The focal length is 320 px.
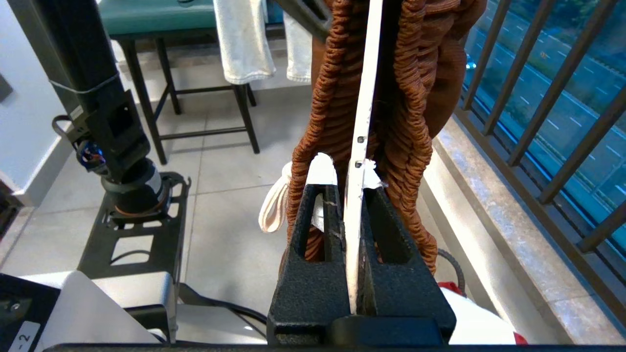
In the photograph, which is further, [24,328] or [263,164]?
[263,164]

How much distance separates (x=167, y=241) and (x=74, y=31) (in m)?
0.34

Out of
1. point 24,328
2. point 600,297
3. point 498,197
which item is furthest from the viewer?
point 498,197

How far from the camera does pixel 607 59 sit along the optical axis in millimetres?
590

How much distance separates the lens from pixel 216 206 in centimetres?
118.7

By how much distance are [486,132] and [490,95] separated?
11.9 centimetres

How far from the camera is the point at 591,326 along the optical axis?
1.839 feet

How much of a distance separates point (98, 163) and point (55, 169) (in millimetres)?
1056

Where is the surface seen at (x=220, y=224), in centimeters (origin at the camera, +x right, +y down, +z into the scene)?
(-33.6, 16.8, 112.9)

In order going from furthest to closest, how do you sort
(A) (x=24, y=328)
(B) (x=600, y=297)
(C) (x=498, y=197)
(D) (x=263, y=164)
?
(D) (x=263, y=164) → (C) (x=498, y=197) → (B) (x=600, y=297) → (A) (x=24, y=328)

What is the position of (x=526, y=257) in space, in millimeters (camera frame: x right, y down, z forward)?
(468, 176, 685)

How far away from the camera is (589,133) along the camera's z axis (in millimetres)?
606

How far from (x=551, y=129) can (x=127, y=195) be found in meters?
0.90

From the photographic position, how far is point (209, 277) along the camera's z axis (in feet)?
3.23

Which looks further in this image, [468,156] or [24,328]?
[468,156]

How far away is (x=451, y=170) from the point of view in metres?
0.96

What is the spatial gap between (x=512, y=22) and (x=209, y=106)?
53.18 inches

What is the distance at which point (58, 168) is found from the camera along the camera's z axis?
1259 millimetres

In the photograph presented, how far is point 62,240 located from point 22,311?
1073 millimetres

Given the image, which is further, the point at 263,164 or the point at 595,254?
the point at 263,164

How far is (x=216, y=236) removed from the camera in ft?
3.58

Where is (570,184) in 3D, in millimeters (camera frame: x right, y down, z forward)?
(565, 16, 683)

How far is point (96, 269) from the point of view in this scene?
0.49 m
